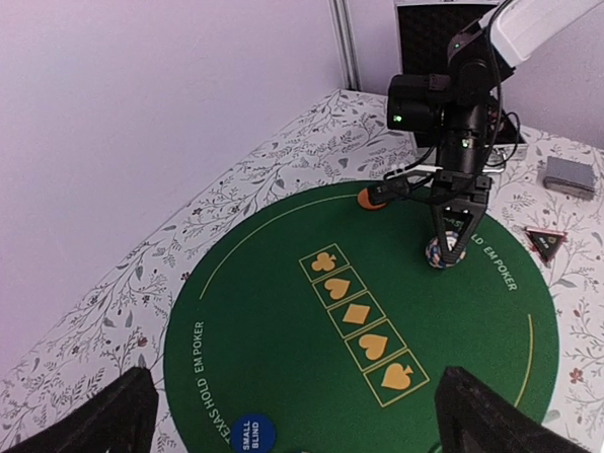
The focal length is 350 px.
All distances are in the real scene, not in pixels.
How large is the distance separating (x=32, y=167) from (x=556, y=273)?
70.8cm

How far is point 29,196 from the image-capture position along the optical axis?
1.247 feet

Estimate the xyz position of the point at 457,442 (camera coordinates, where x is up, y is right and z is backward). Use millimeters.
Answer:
(-62, 45, -79)

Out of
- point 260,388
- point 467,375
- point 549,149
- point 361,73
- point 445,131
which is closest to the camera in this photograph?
point 467,375

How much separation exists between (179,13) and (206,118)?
19.3 cm

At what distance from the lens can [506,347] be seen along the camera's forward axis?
0.31m

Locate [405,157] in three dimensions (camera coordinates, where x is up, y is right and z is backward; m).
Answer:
(0.119, 0.182, -0.576)

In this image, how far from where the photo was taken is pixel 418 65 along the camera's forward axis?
61.2 cm

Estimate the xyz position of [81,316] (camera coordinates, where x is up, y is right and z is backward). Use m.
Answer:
(-0.147, -0.352, -0.464)

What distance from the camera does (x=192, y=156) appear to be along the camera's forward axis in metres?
0.59

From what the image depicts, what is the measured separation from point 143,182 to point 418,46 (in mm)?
562

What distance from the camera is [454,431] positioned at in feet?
0.27

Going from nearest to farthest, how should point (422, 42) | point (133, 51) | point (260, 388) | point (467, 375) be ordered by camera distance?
point (467, 375)
point (260, 388)
point (133, 51)
point (422, 42)

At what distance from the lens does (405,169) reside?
0.38 metres

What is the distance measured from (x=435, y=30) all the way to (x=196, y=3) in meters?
0.43

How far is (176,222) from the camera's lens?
1.903 ft

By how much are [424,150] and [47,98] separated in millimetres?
578

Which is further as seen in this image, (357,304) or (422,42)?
(422,42)

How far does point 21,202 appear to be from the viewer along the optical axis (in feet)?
1.22

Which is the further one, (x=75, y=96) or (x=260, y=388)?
(x=75, y=96)

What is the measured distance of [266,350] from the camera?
14.77 inches

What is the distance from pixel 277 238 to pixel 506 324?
1.071ft

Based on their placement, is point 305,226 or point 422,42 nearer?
point 305,226
